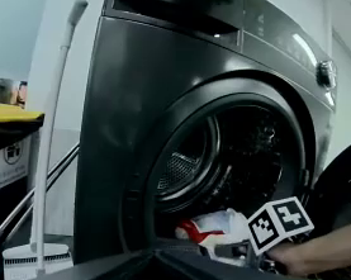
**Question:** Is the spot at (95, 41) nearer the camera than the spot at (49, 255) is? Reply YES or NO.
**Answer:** YES

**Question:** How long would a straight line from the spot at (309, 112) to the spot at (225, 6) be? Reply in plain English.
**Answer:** That's roughly 28 cm.

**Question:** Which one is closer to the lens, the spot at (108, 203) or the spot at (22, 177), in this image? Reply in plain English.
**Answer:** Closer: the spot at (108, 203)

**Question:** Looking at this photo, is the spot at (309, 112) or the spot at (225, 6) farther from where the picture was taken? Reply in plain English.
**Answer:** The spot at (309, 112) is further.

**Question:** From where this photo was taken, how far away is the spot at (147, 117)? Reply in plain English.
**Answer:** About 25 cm.

